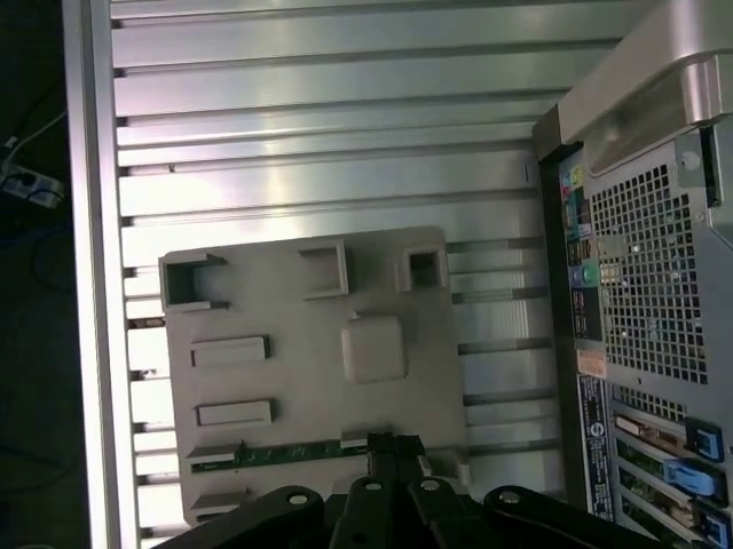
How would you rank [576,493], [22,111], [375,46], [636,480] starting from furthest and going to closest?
[22,111] > [375,46] > [576,493] > [636,480]

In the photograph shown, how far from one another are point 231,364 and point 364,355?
16.9 cm

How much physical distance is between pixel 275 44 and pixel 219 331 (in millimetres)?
230

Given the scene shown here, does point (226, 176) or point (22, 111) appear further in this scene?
point (22, 111)

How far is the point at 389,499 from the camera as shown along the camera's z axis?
0.354ft

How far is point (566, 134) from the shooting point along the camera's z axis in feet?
0.979

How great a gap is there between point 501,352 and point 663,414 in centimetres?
12.2

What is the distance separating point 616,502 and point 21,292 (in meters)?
1.366

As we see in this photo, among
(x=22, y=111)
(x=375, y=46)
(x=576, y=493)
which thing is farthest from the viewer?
(x=22, y=111)

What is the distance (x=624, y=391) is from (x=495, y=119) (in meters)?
0.221

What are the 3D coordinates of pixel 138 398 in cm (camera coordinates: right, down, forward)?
(-17.4, 9.0, 34.5)

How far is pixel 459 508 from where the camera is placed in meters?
0.105

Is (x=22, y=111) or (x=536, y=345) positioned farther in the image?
(x=22, y=111)

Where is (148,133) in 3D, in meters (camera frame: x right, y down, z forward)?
(-0.170, -0.116, 0.354)

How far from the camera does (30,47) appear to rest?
1.198 meters

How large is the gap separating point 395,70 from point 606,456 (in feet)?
1.108

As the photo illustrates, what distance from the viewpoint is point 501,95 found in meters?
0.362

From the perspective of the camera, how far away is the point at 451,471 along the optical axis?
12.51 inches

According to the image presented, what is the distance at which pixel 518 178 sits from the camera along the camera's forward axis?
35.8 cm

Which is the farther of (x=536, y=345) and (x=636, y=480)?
(x=536, y=345)

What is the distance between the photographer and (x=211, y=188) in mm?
353

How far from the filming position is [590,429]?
0.335m

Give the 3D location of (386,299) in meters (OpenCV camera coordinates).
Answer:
(0.017, 0.014, 0.346)
